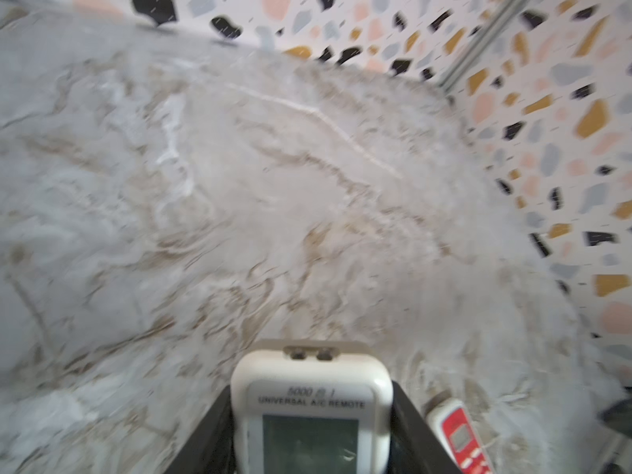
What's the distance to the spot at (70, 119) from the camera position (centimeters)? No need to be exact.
approximately 27 centimeters
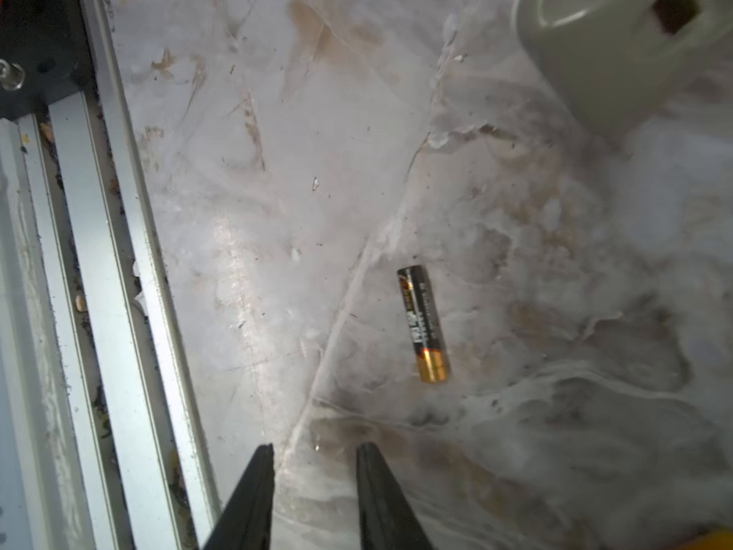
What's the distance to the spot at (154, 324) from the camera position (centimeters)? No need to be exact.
approximately 14 centimeters
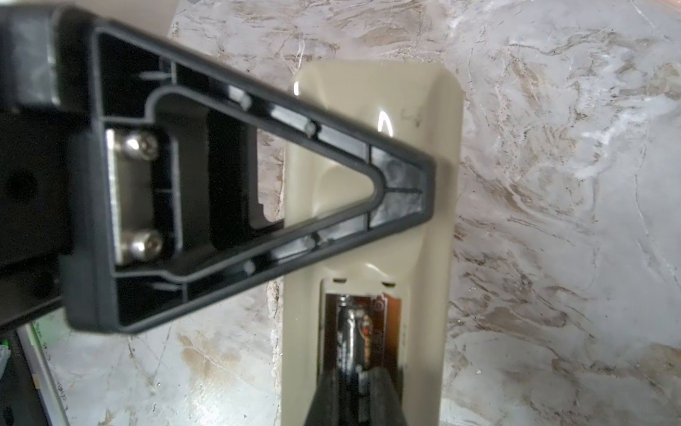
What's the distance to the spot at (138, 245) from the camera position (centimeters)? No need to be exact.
approximately 8 centimeters
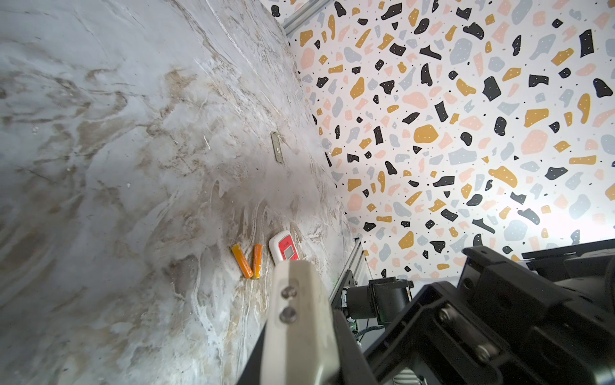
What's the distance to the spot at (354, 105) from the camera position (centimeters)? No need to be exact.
approximately 72 centimeters
